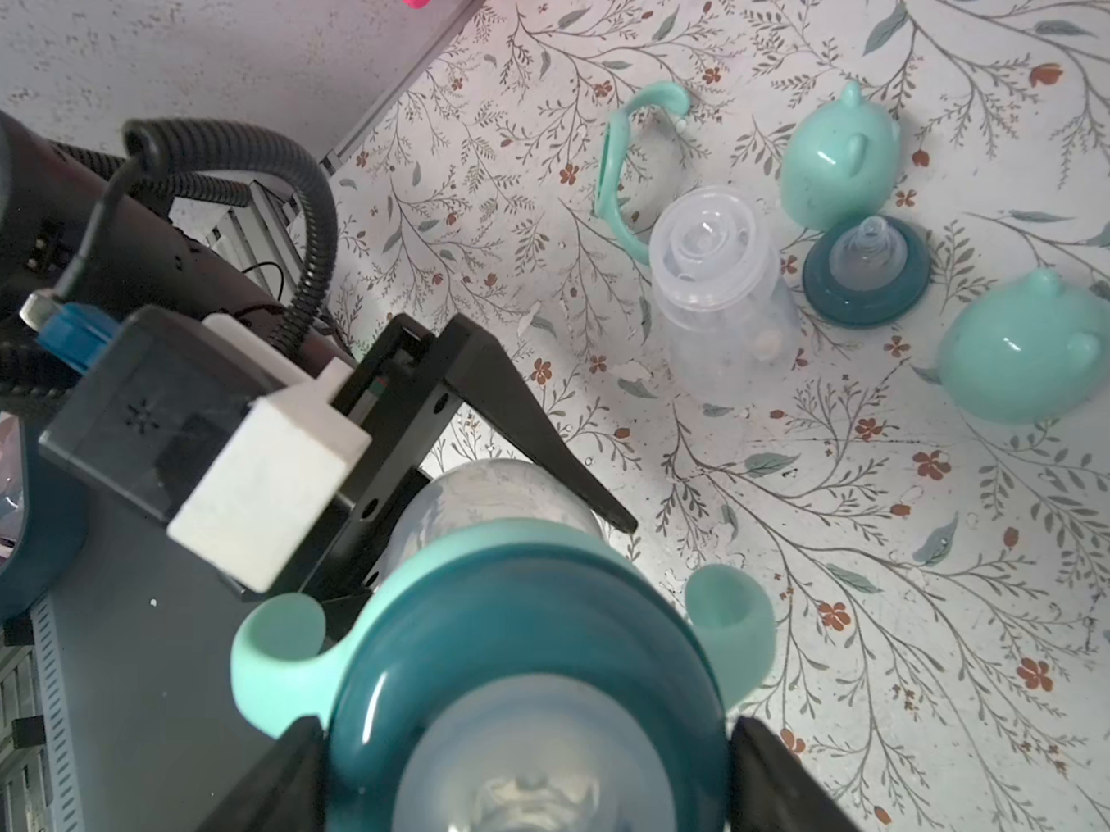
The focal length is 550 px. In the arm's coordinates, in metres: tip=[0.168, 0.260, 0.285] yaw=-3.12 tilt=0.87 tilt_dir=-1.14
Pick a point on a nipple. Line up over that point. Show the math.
Nipple: at (529, 817)
Going straight down, the gripper lands at: (530, 753)
Error right in the picture ≈ 0.009 m
Error up in the picture ≈ -0.003 m
Picture right, in the arm's axes = (cos(yaw), sin(yaw)) = (cos(-3.12), sin(-3.12)) = (-1.000, -0.022)
Picture up, in the arm's axes = (-sin(yaw), cos(yaw)) = (0.022, -1.000)
Move = error right × picture right + error up × picture up = 0.009 × (-1.000, -0.022) + (-0.003) × (0.022, -1.000) = (-0.009, 0.003) m
Target = tip + move = (0.168, 0.260) + (-0.009, 0.003) = (0.159, 0.263) m
Length of the move = √((-0.009)² + 0.003²) = 0.009 m
Lined up to begin with (within 0.02 m)? 0.009 < 0.02, so yes
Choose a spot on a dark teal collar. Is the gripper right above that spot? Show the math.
Dark teal collar: at (515, 611)
Going straight down, the gripper lands at: (530, 753)
Error right in the picture ≈ 0.007 m (measured parallel to the ground, though from here the point appears left of the landing spot)
Error up in the picture ≈ 0.021 m
Picture right, in the arm's axes = (cos(yaw), sin(yaw)) = (cos(-3.12), sin(-3.12)) = (-1.000, -0.022)
Picture up, in the arm's axes = (-sin(yaw), cos(yaw)) = (0.022, -1.000)
Move = error right × picture right + error up × picture up = 0.007 × (-1.000, -0.022) + 0.021 × (0.022, -1.000) = (-0.007, -0.021) m
Target = tip + move = (0.168, 0.260) + (-0.007, -0.021) = (0.161, 0.239) m
Length of the move = √((-0.007)² + (-0.021)²) = 0.022 m
Lined up (within 0.02 m)? 0.022 ≥ 0.02, so no
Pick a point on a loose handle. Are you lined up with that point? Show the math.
Loose handle: at (611, 158)
Going straight down, the gripper lands at: (530, 753)
Error right in the picture ≈ -0.034 m (measured parallel to the ground, though from here the point appears right of the landing spot)
Error up in the picture ≈ 0.307 m
Picture right, in the arm's axes = (cos(yaw), sin(yaw)) = (cos(-3.12), sin(-3.12)) = (-1.000, -0.022)
Picture up, in the arm's axes = (-sin(yaw), cos(yaw)) = (0.022, -1.000)
Move = error right × picture right + error up × picture up = -0.034 × (-1.000, -0.022) + 0.307 × (0.022, -1.000) = (0.041, -0.306) m
Target = tip + move = (0.168, 0.260) + (0.041, -0.306) = (0.209, -0.046) m
Length of the move = √(0.041² + (-0.306)²) = 0.309 m
Lined up (within 0.02 m)? 0.309 ≥ 0.02, so no
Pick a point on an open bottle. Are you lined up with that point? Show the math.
Open bottle: at (720, 288)
Going straight down, the gripper lands at: (530, 753)
Error right in the picture ≈ 0.030 m
Error up in the picture ≈ 0.153 m
Picture right, in the arm's axes = (cos(yaw), sin(yaw)) = (cos(-3.12), sin(-3.12)) = (-1.000, -0.022)
Picture up, in the arm's axes = (-sin(yaw), cos(yaw)) = (0.022, -1.000)
Move = error right × picture right + error up × picture up = 0.030 × (-1.000, -0.022) + 0.153 × (0.022, -1.000) = (-0.027, -0.154) m
Target = tip + move = (0.168, 0.260) + (-0.027, -0.154) = (0.141, 0.106) m
Length of the move = √((-0.027)² + (-0.154)²) = 0.156 m
Lined up (within 0.02 m)? 0.156 ≥ 0.02, so no
